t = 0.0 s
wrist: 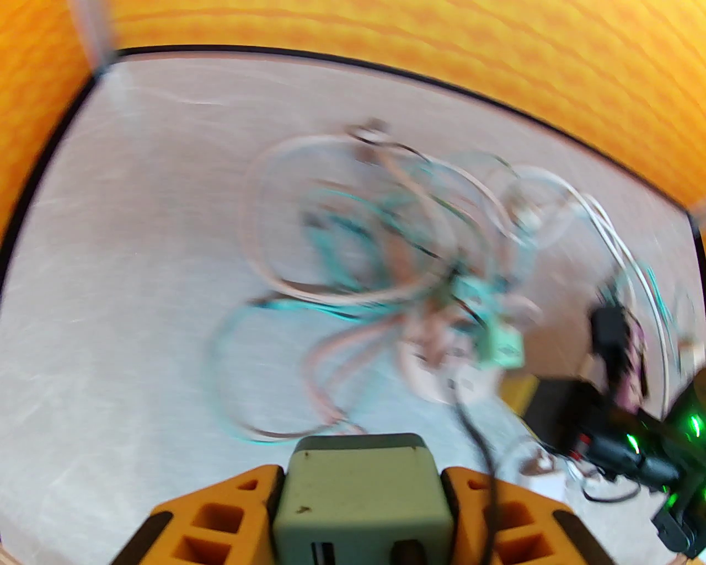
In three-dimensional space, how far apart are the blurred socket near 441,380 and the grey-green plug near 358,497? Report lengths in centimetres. 24.0
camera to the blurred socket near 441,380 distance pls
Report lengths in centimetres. 30.2
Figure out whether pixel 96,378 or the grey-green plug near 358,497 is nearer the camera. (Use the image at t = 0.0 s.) grey-green plug near 358,497
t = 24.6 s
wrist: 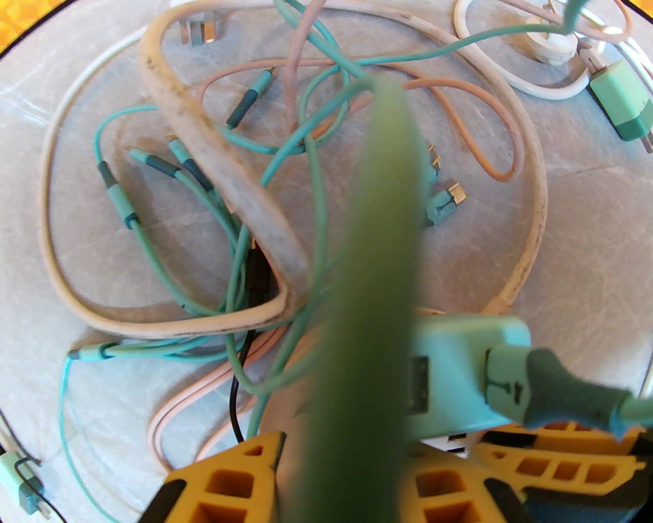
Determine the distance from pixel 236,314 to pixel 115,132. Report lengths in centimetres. 13.2
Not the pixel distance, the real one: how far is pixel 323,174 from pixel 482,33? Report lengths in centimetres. 13.0
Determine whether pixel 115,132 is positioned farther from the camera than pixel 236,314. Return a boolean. True
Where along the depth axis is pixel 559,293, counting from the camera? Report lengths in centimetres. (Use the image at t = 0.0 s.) 38.1
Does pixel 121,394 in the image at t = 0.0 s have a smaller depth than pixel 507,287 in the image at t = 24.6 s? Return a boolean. False
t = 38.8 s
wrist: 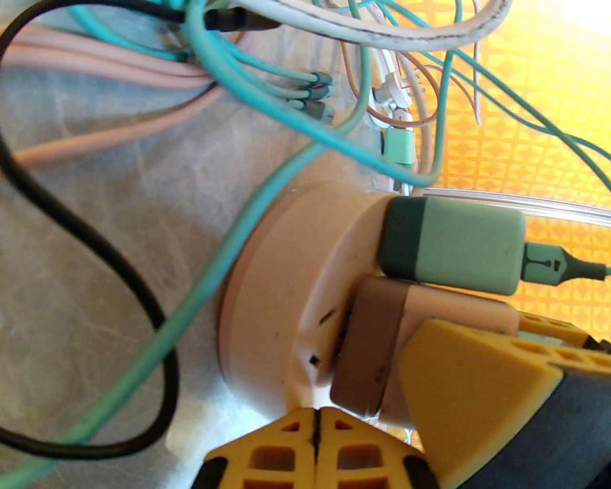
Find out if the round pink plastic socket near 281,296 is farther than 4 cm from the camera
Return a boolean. True
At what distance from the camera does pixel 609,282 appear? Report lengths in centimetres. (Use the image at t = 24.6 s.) 13.7
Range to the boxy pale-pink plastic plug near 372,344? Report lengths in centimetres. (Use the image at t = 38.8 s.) 8.4
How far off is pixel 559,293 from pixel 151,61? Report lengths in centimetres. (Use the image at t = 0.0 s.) 62.3
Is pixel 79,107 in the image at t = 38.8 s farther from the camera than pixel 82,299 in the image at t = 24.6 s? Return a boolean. False
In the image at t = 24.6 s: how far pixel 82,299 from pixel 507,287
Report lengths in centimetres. 21.5
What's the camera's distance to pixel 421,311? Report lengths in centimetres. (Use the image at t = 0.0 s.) 33.8
